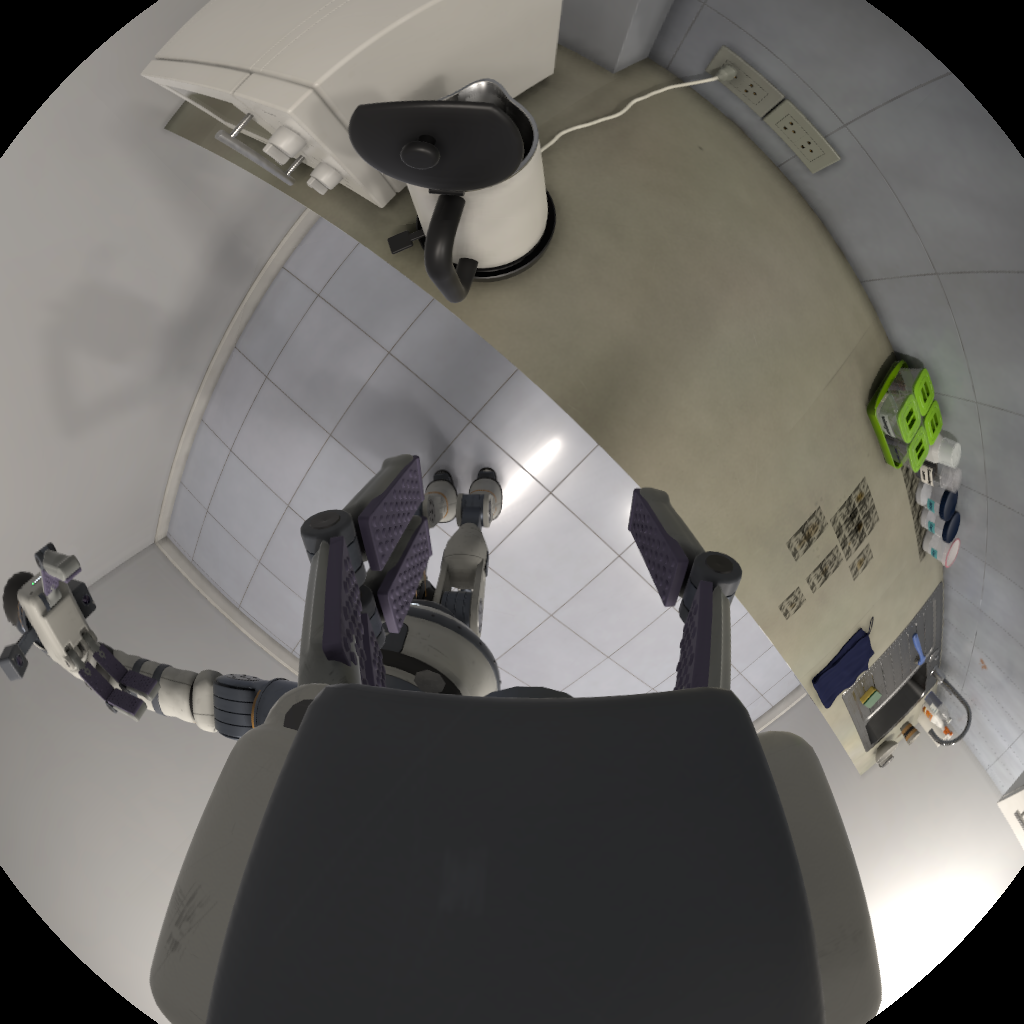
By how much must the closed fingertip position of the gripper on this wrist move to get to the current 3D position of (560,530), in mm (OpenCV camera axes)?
(186, 68, 1339)

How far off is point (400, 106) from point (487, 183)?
93mm

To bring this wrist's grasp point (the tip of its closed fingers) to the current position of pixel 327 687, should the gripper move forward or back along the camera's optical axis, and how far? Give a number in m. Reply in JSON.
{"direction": "back", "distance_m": 0.111}

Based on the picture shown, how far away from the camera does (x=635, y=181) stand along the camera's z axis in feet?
1.181

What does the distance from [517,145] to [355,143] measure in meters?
0.109

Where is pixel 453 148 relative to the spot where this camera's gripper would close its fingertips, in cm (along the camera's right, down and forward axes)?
(-4.2, -22.9, 1.9)

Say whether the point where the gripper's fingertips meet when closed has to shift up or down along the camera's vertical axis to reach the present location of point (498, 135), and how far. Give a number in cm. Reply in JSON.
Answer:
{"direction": "up", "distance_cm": 22.4}

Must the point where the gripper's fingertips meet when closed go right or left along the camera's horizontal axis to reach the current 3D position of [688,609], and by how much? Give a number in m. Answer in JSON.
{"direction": "right", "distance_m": 0.045}

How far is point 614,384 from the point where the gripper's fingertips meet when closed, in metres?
0.403

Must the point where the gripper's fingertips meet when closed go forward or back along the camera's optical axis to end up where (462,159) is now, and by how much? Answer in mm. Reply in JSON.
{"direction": "forward", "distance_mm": 31}

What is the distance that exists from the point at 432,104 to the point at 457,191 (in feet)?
0.331

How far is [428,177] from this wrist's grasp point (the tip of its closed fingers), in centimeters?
25.9

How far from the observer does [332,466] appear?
4.570ft

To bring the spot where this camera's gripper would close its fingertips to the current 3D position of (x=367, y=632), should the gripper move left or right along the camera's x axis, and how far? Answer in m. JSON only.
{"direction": "left", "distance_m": 0.044}

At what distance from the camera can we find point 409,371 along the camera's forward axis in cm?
126.2

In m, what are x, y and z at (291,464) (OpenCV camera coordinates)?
(-0.933, -0.201, 1.391)

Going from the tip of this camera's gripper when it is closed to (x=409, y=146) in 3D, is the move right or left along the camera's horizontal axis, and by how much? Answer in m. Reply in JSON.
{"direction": "left", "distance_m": 0.065}

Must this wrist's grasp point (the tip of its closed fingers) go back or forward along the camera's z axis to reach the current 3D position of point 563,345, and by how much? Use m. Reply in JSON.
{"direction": "forward", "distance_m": 0.322}

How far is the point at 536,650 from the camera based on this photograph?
1.694 m

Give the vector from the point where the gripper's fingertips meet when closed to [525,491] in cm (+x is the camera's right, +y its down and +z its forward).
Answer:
(4.5, -8.2, 128.5)
